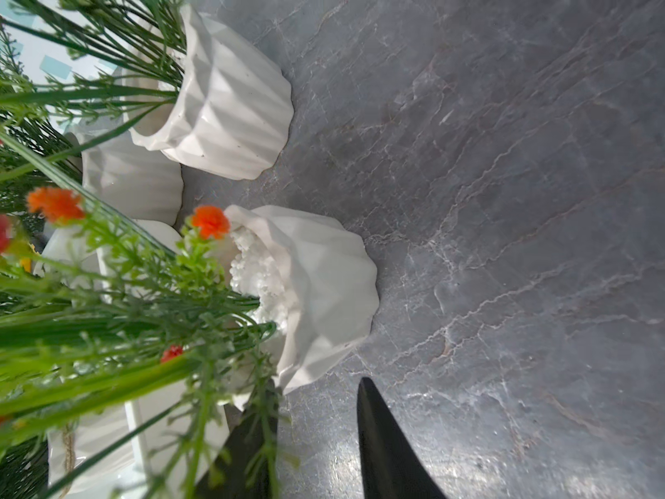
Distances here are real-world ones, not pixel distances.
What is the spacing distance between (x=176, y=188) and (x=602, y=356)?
0.32 meters

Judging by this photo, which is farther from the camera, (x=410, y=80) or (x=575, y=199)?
(x=410, y=80)

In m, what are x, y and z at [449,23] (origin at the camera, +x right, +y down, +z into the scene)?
(0.063, -0.114, 0.151)

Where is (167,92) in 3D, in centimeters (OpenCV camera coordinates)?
(-9.6, -8.5, 15.5)

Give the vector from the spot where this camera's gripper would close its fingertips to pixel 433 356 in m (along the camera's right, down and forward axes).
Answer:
(0.058, 0.005, 0.058)

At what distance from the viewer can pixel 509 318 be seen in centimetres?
13.7

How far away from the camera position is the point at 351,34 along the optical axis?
18.0 centimetres

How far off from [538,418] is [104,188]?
314 mm

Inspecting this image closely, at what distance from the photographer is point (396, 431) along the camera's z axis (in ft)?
0.24

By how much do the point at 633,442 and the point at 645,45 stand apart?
5.74 inches

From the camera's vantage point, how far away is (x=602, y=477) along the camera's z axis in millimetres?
122

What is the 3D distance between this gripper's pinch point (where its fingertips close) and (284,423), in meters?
0.13

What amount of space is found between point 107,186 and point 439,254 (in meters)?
0.26

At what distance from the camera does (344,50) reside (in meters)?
0.18

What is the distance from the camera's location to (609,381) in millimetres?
121

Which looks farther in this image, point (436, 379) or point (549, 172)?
point (436, 379)

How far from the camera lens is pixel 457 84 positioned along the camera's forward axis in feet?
0.49

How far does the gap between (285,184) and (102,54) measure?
4.64 inches

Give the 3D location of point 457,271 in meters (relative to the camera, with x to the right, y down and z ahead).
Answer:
(0.064, 0.010, 0.149)

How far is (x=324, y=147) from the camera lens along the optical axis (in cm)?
19.0

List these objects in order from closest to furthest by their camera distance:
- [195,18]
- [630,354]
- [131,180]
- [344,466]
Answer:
[630,354], [195,18], [344,466], [131,180]

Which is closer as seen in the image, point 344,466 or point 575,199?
point 575,199

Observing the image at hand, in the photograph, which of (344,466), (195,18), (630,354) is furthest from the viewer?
(344,466)

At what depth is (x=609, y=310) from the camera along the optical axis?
0.395ft

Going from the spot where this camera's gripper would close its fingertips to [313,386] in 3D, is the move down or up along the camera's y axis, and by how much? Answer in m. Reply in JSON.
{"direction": "down", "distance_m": 0.038}

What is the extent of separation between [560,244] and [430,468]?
4.86 inches

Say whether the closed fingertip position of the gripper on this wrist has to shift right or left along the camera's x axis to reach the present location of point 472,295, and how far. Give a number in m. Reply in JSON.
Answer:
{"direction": "right", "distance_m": 0.075}
